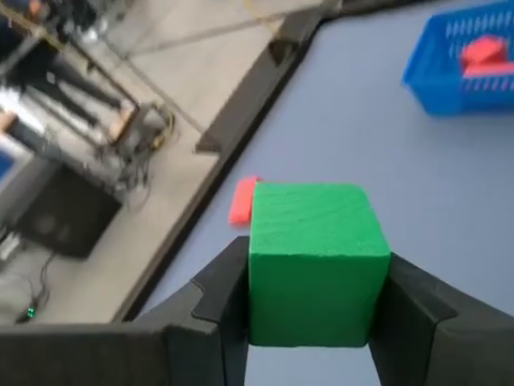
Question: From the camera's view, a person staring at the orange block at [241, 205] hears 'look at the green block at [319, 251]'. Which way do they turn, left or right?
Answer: right

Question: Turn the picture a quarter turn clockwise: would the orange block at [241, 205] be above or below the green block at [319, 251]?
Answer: above

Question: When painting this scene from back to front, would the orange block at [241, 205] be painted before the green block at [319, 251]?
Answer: yes

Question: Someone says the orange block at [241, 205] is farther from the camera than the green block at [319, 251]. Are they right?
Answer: yes

